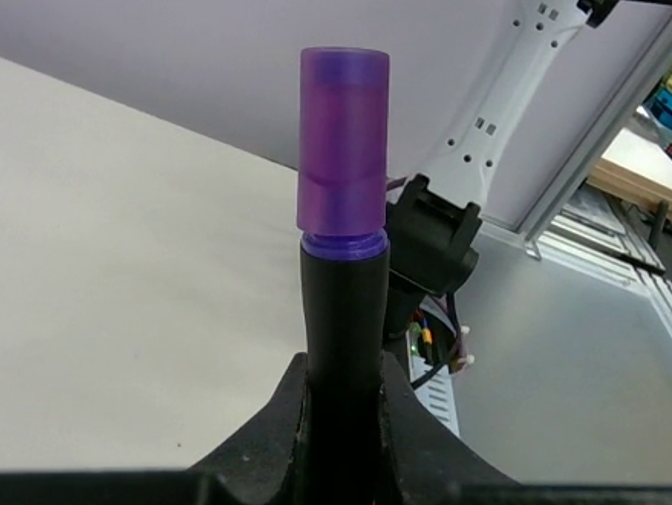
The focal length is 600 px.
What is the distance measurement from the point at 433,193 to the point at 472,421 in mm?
207

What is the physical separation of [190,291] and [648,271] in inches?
30.16

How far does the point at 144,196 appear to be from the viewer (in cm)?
58.6

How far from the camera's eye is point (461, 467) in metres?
0.078

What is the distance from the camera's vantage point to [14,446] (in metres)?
0.351

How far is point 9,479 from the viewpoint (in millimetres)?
35

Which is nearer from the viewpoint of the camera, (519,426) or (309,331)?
(309,331)

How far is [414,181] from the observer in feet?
1.563

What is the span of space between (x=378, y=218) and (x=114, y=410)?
0.346 metres

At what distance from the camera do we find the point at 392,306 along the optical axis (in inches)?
20.71

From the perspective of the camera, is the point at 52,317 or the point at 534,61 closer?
the point at 52,317

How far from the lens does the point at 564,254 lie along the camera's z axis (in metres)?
0.861

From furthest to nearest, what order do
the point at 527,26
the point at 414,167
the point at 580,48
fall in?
the point at 414,167 → the point at 580,48 → the point at 527,26

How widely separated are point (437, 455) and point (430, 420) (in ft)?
0.051

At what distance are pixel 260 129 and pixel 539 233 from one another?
0.413m

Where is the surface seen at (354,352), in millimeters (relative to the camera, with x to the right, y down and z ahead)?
(3, 18, 109)

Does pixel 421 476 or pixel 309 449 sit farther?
pixel 309 449

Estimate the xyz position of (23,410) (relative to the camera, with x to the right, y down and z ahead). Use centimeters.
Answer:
(-19.5, 9.9, 37.1)

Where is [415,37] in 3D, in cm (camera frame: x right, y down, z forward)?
(9.5, -25.4, 72.6)

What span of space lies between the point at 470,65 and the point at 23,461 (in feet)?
2.078

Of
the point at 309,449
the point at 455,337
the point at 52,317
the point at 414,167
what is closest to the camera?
the point at 309,449

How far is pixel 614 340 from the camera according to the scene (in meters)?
0.734

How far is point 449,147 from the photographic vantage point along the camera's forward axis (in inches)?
18.76
